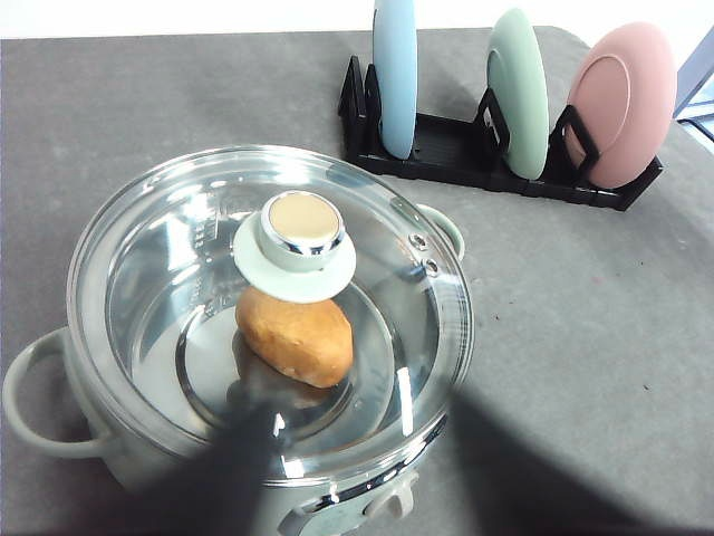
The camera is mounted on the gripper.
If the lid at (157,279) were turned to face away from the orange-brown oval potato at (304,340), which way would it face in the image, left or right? Left
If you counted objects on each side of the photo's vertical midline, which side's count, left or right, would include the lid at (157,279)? Left
